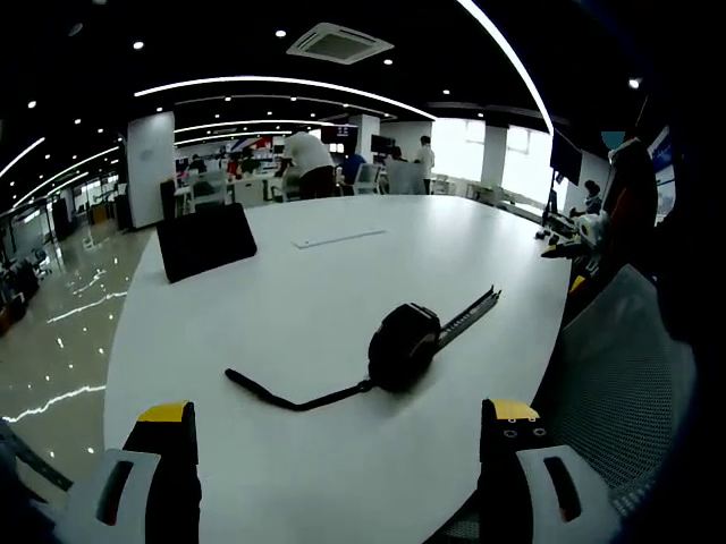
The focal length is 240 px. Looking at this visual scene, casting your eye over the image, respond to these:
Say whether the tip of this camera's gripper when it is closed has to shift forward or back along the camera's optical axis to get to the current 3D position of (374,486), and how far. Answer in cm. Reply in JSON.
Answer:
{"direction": "forward", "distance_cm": 4.0}

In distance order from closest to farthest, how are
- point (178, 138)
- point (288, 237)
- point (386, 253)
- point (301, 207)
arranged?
1. point (386, 253)
2. point (288, 237)
3. point (301, 207)
4. point (178, 138)

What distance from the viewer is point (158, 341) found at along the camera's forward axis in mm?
276

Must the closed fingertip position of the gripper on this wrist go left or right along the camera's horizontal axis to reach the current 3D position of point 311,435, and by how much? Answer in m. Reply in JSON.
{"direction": "left", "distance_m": 0.040}

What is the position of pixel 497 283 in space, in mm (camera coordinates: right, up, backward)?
(342, 7, -483)

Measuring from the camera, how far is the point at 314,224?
76.1 cm

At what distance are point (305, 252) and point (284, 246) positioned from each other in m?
0.070

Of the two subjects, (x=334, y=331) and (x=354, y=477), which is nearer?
(x=354, y=477)

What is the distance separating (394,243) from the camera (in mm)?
653

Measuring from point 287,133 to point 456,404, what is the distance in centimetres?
720.1

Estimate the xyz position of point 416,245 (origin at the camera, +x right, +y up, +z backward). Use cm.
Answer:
(18.8, 11.6, -64.8)

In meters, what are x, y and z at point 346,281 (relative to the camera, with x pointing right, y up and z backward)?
(-0.005, 0.010, -0.459)

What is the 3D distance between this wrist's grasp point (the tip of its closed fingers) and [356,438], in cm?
12.2

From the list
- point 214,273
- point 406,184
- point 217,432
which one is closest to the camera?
point 217,432

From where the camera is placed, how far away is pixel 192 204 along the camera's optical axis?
235.3 cm

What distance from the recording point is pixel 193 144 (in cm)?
479.5

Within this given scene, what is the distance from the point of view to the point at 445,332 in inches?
13.13

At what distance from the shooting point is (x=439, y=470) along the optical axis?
16.5 centimetres

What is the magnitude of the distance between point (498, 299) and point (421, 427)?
1.106ft

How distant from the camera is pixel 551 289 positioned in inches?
18.78

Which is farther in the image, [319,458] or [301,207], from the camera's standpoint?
[301,207]

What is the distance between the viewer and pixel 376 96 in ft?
12.634

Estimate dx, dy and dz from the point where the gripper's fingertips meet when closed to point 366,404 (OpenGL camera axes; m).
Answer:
(0.015, -0.066, -0.120)

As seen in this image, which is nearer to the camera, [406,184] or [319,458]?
[319,458]

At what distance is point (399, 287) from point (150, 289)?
0.528 metres

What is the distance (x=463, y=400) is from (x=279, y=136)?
723.0 centimetres

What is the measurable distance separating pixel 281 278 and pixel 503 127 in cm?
599.4
